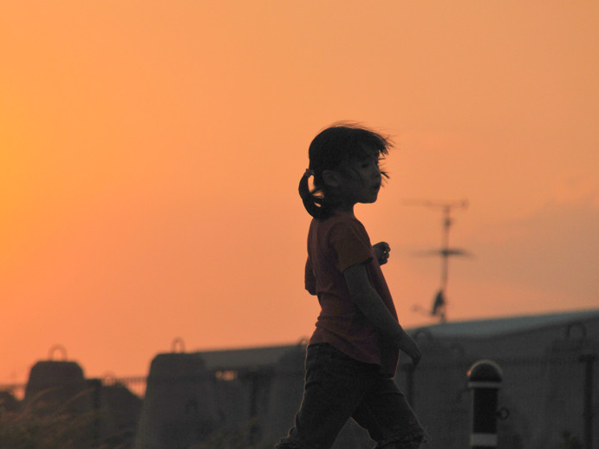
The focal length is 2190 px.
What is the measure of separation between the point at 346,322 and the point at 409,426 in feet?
1.64

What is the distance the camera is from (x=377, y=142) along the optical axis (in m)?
9.45

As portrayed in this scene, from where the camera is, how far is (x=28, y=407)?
17026 millimetres

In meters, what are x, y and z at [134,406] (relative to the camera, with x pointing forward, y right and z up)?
(34.93, -2.63, -2.91)

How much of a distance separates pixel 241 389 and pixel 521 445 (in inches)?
843

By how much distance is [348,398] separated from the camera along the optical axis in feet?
29.3

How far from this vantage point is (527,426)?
29009 millimetres

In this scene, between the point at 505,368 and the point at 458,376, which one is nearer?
the point at 458,376

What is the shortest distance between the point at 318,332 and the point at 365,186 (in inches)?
26.1

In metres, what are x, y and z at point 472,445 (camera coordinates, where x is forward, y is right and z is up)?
(9.51, 0.75, -0.96)

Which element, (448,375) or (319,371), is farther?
(448,375)

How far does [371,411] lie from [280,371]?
736 inches

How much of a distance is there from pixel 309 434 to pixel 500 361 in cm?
1215

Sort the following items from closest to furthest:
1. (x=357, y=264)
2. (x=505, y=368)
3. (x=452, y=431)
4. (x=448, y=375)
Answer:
(x=357, y=264) < (x=452, y=431) < (x=448, y=375) < (x=505, y=368)

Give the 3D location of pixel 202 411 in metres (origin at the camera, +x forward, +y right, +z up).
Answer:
(29.73, -1.32, -2.54)

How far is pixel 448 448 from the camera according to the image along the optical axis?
23177 mm

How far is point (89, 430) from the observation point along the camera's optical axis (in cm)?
2079

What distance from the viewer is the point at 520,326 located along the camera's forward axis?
73714 mm

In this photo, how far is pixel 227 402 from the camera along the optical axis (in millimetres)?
37367

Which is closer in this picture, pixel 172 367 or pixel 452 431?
pixel 452 431

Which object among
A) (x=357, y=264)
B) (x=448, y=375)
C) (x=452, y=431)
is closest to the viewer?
(x=357, y=264)

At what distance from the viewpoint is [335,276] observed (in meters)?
9.16

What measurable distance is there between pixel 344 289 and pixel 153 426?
67.4 feet
